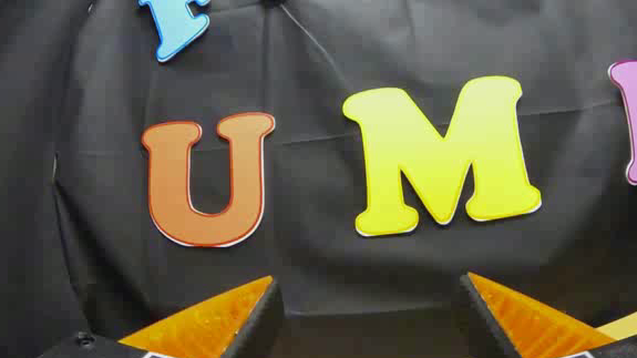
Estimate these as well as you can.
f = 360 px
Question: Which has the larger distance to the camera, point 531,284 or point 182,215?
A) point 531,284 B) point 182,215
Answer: B) point 182,215

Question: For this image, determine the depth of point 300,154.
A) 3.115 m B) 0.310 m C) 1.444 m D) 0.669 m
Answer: D) 0.669 m

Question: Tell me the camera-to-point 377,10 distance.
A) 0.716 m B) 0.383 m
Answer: A) 0.716 m

